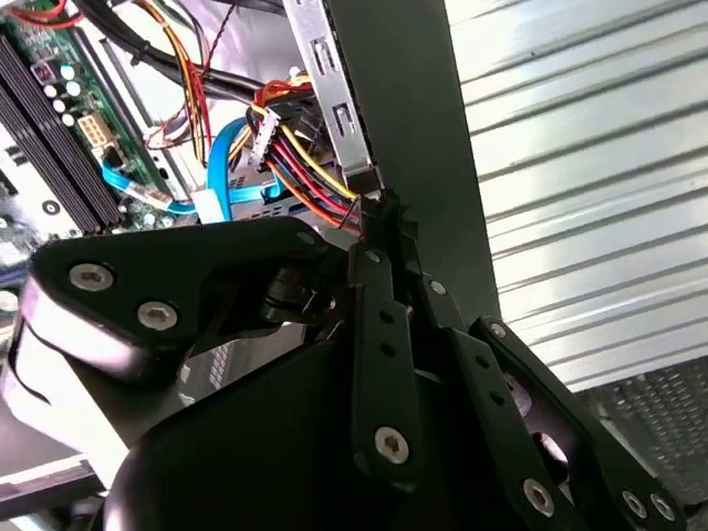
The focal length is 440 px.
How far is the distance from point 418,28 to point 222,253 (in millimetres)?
102

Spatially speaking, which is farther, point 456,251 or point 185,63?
point 185,63

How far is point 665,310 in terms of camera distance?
1.427 feet

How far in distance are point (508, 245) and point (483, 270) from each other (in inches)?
8.42

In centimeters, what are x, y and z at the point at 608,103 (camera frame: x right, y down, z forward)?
(19.4, -12.1, 32.8)

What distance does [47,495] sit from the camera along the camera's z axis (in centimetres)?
24.4

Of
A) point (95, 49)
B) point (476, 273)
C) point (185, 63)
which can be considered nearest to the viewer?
point (476, 273)

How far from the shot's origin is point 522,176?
0.35m

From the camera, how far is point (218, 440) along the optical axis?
0.06m

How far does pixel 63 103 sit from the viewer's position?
0.28 m

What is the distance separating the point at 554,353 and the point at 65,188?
46.4 centimetres

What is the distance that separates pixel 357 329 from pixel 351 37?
0.338 feet

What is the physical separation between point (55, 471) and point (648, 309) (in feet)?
1.66

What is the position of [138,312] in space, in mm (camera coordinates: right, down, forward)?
(-34, 8, 68)

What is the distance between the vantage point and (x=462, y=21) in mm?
292

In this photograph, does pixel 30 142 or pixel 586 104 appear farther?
pixel 586 104

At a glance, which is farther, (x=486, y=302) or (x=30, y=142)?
(x=30, y=142)

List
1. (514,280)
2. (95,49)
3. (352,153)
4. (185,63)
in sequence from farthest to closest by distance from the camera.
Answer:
(514,280), (95,49), (185,63), (352,153)

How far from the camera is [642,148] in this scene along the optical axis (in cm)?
34.8

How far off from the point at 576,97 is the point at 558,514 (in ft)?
1.10

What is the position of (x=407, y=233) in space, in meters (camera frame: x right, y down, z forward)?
(0.019, -0.010, 0.151)

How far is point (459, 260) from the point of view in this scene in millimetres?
187

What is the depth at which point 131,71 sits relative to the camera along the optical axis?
0.938 ft
